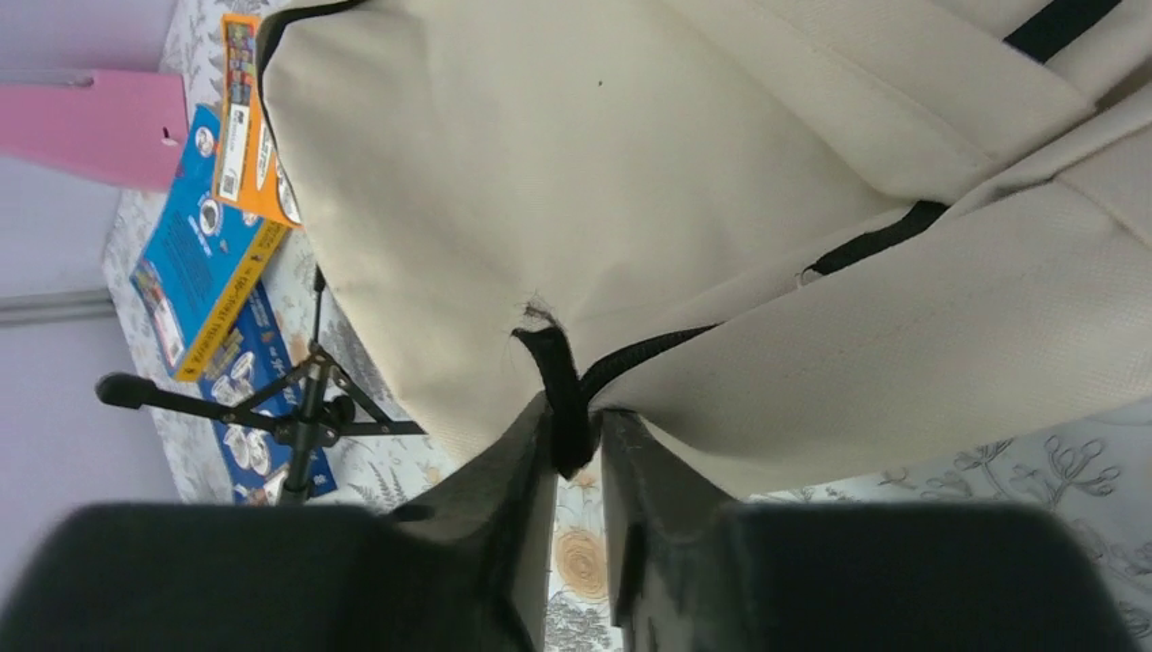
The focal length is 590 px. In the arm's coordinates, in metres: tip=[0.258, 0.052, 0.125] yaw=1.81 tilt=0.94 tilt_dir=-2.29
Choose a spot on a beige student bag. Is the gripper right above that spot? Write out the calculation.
Beige student bag: pixel (761, 220)
Where the gripper would land: (726, 353)
Offset right in the image ≈ 0.009 m
Offset up in the image ≈ 0.047 m
Image right, in the arm's axes = (cos(yaw), sin(yaw)) = (cos(1.81), sin(1.81)) = (-0.237, 0.972)
Image up, in the arm's axes = (-sin(yaw), cos(yaw)) = (-0.972, -0.237)
Move = offset right × image right + offset up × image up = 0.009 × (-0.237, 0.972) + 0.047 × (-0.972, -0.237) = (-0.048, -0.002) m
New position = tip + move = (0.258, 0.052) + (-0.048, -0.002) = (0.210, 0.050) m
Distance to move = √((-0.048)² + (-0.002)²) = 0.048 m
Lined up (within 0.02 m)? 0.048 ≥ 0.02, so no
